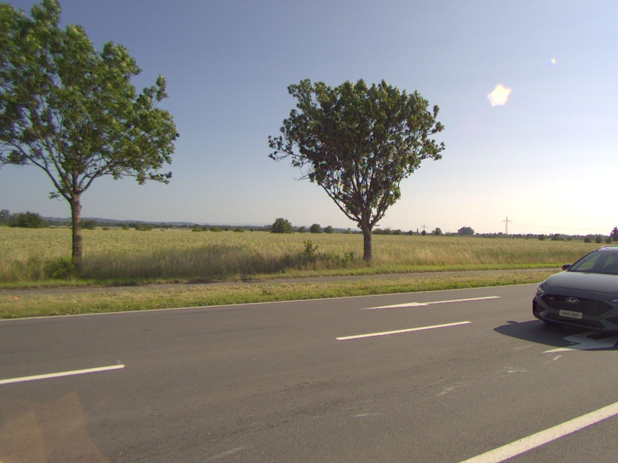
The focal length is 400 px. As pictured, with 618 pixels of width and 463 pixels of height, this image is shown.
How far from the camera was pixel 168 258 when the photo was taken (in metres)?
17.9

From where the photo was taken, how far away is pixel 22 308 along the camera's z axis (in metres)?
8.08

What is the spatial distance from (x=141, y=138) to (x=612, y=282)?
15048 millimetres

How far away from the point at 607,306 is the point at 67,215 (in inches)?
676

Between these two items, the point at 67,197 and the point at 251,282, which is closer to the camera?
the point at 251,282

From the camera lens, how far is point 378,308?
8.50 metres

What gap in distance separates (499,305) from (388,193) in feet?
47.8

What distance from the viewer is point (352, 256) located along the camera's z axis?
22522mm

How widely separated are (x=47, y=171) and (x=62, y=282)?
14.8 ft

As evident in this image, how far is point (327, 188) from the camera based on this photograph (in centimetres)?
2207

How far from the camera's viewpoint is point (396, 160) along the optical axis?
2080 centimetres

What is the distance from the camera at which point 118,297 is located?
9754mm

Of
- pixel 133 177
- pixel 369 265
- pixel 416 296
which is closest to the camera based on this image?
pixel 416 296

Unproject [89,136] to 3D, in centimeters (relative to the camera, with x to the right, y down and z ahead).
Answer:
(-892, -369, 1644)

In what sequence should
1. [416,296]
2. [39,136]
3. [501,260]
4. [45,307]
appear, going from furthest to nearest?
[501,260]
[39,136]
[416,296]
[45,307]

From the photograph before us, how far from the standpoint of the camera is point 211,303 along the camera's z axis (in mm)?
9055

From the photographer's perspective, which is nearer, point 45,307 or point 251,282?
point 45,307

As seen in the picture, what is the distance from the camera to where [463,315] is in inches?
299

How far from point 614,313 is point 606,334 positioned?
417mm

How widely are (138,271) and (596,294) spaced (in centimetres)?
1556

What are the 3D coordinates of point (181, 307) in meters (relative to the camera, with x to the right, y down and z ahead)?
(-2.73, 1.55, 8.54)

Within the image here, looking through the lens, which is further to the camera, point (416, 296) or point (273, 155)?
point (273, 155)

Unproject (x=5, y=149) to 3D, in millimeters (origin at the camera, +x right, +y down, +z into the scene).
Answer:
(-11590, -3007, 15507)
